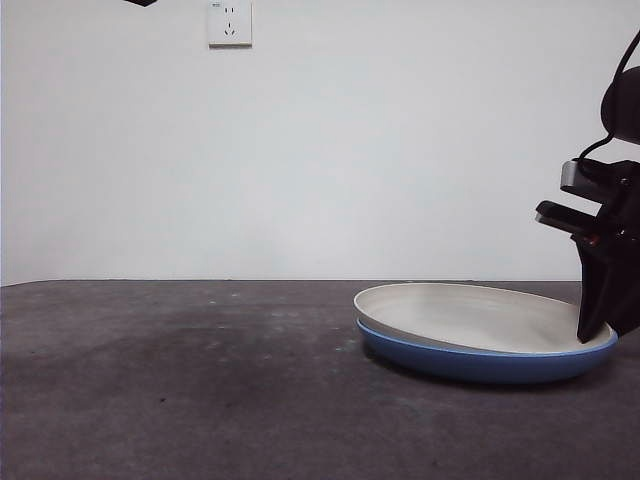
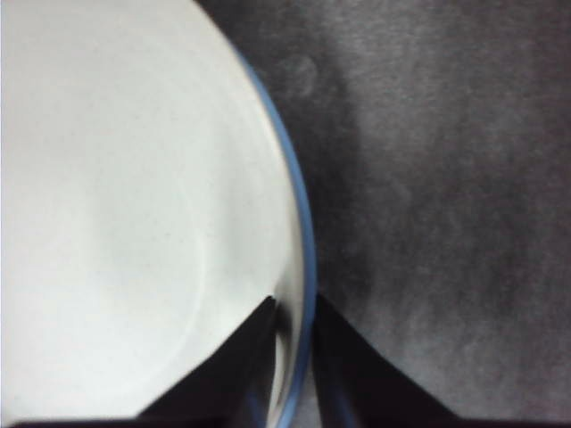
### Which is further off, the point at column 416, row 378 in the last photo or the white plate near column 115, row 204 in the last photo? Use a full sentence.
Between the white plate near column 115, row 204 in the last photo and the point at column 416, row 378 in the last photo, the one that lies farther from the camera is the white plate near column 115, row 204 in the last photo.

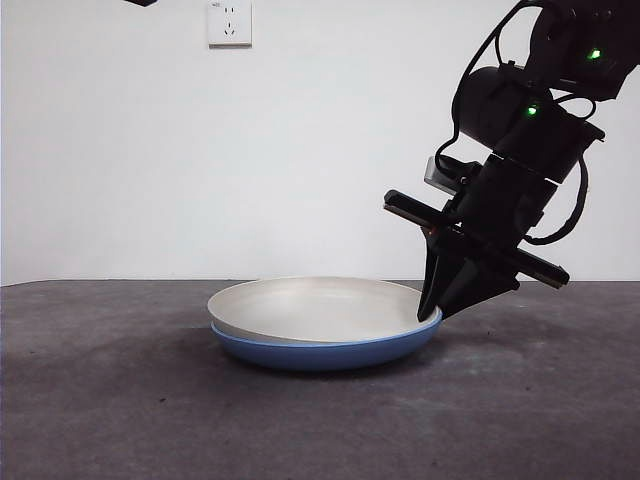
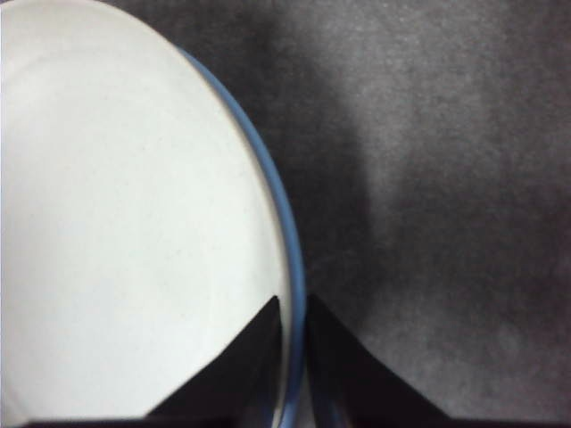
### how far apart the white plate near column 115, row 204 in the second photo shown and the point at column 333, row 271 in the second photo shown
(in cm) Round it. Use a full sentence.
The Euclidean distance from the white plate near column 115, row 204 in the second photo shown to the point at column 333, row 271 in the second photo shown measures 8 centimetres.

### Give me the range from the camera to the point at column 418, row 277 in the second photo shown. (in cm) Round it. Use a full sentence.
Relative to the camera, the point at column 418, row 277 in the second photo shown sits at a depth of 13 centimetres.

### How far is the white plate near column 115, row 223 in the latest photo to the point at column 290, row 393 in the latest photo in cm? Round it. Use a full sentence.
The segment joining the white plate near column 115, row 223 in the latest photo and the point at column 290, row 393 in the latest photo has a length of 10 centimetres.

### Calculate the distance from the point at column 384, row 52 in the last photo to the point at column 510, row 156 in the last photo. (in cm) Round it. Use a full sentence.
The 3D distance between the point at column 384, row 52 in the last photo and the point at column 510, row 156 in the last photo comes to 5 centimetres.

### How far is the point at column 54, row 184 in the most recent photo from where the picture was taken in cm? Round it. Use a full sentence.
From the lens, the point at column 54, row 184 in the most recent photo is about 17 centimetres away.

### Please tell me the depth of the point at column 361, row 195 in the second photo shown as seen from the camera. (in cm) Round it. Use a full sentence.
The camera is separated from the point at column 361, row 195 in the second photo shown by 13 centimetres.

